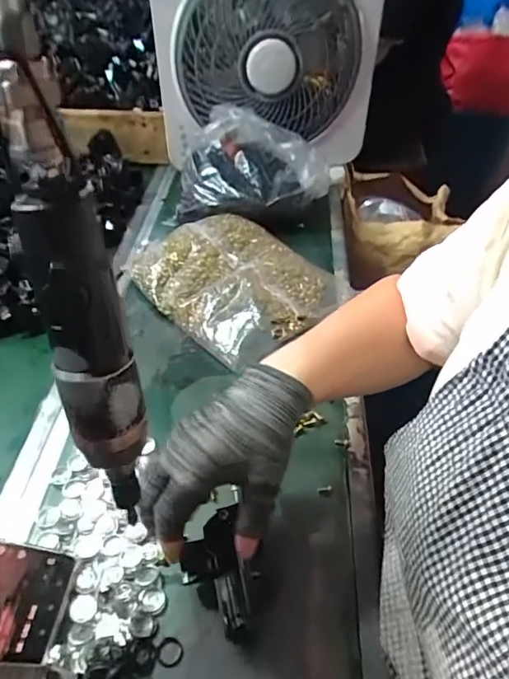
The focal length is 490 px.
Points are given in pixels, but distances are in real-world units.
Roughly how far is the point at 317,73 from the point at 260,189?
251mm

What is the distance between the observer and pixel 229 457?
1.032 feet

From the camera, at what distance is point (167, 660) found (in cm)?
34.1

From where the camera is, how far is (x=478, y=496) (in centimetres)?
24.0

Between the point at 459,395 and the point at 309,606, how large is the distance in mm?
206

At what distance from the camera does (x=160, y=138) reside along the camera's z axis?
0.890m

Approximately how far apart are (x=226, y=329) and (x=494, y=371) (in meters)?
0.343

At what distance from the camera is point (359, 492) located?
438 millimetres

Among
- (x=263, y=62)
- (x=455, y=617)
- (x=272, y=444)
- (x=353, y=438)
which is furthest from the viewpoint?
(x=263, y=62)

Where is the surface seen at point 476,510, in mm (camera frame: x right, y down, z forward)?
(107, 83, 239)

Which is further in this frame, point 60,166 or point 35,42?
point 35,42

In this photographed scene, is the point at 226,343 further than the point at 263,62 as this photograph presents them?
No

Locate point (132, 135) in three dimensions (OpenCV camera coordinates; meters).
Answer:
(-0.214, -0.356, 0.863)

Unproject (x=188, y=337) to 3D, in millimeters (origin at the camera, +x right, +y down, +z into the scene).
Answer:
(-77, -2, 576)

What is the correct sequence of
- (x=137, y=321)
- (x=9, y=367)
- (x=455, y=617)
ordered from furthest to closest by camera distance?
(x=137, y=321)
(x=9, y=367)
(x=455, y=617)

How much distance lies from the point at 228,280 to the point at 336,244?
179 millimetres

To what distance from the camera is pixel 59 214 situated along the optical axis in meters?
0.200

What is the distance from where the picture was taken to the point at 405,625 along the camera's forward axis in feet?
1.012

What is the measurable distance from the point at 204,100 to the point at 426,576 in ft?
2.316

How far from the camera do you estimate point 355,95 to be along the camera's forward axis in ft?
2.534

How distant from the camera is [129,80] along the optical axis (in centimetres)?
93.4

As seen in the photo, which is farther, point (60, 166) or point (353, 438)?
point (353, 438)

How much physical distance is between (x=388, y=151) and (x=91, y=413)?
4.376 ft
